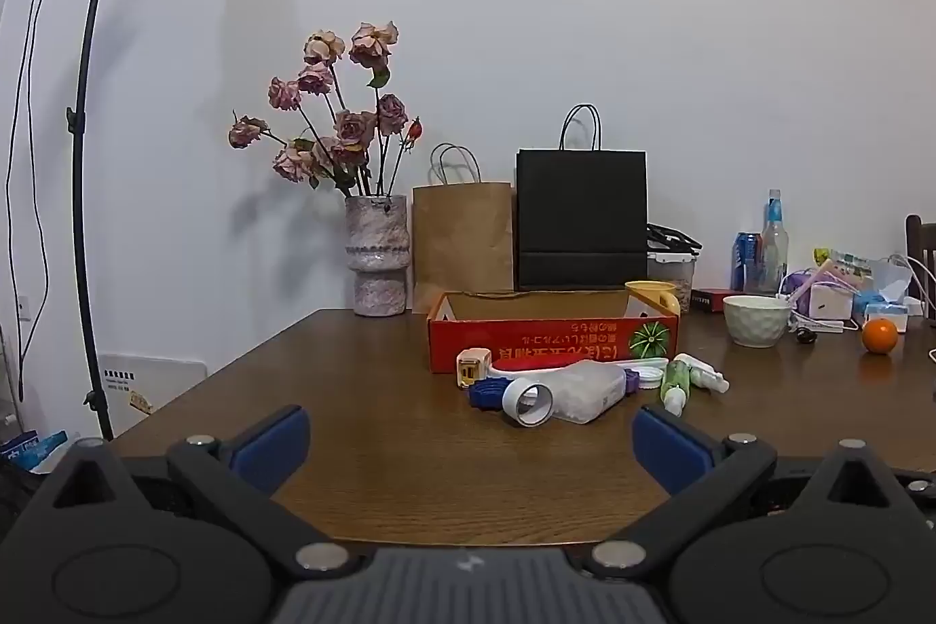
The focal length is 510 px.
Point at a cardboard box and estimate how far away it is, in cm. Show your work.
Location: (605, 325)
Edges: (428, 333), (677, 329)
Apparent size = √((677 − 428)² + (333 − 329)²) = 249 px
True size ≈ 33.2 cm
Depth = focal length × true size / apparent size = 510 × 33.2 / 249 = 68.0 cm
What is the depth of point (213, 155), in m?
1.104
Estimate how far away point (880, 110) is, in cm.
97.4
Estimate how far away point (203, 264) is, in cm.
114.5
